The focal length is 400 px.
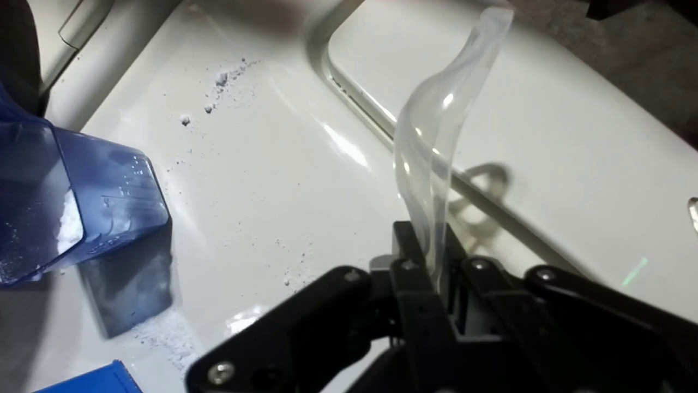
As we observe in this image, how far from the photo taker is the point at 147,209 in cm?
24.1

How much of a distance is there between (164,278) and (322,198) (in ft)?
0.39

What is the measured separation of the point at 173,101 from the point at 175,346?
0.514 feet

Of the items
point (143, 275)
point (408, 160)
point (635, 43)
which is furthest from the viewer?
point (635, 43)

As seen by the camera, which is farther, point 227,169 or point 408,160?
point 227,169

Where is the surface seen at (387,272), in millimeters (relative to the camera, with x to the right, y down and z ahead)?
(12, 24, 133)

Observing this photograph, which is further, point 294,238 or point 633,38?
point 633,38

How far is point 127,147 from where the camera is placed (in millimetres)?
252

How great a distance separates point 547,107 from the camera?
0.24 metres

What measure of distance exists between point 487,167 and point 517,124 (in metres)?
0.04

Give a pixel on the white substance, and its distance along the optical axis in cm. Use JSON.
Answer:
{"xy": [169, 337], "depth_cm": 25.1}

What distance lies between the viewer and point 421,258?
13.5cm

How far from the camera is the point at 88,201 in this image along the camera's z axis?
0.661 ft

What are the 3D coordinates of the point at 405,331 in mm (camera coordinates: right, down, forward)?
(12, 30, 89)

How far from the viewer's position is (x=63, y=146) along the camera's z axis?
20.3 cm

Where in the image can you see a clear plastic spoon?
(437, 136)

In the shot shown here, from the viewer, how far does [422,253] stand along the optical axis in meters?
0.14

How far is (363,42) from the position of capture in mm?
258

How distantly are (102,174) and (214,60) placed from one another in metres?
0.10
